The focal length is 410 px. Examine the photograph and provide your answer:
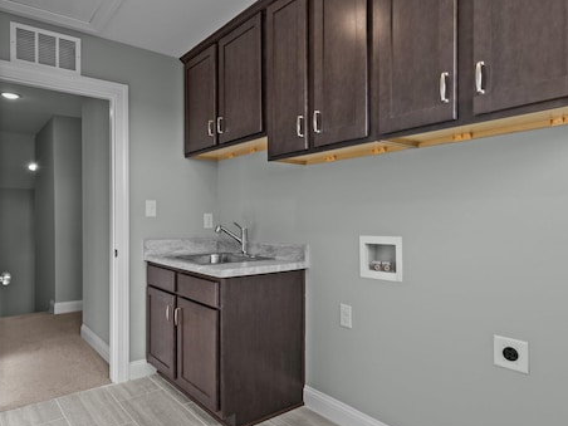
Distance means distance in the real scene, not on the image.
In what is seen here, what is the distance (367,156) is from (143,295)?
189 centimetres

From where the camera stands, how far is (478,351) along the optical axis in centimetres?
171

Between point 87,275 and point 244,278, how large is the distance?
2.51m

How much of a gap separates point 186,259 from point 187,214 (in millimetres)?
459

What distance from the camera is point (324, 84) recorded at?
2.00 metres

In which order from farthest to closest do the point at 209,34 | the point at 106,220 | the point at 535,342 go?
the point at 106,220 > the point at 209,34 > the point at 535,342

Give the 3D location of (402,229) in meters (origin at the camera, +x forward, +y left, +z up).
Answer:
(1.98, -0.56, -0.08)

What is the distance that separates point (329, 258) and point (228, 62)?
1.43m

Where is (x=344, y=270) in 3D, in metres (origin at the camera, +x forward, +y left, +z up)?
(2.26, -0.33, -0.32)

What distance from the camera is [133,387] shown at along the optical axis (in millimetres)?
2727

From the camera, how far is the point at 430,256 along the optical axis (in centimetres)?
187

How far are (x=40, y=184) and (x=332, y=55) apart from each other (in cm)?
516

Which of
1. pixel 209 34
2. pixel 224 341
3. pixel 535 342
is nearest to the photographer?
pixel 535 342

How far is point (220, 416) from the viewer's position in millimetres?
2142

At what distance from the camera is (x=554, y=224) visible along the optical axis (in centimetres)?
151

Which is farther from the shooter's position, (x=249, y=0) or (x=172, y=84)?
(x=172, y=84)

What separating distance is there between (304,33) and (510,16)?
3.32ft

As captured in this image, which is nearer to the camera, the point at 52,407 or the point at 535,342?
the point at 535,342

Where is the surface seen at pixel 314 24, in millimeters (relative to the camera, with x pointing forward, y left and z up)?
(2052, -150, 942)

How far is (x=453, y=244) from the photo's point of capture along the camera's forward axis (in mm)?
1795

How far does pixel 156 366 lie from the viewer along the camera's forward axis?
2.78 metres

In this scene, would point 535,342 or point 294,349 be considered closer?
point 535,342

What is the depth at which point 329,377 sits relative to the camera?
2.34 metres
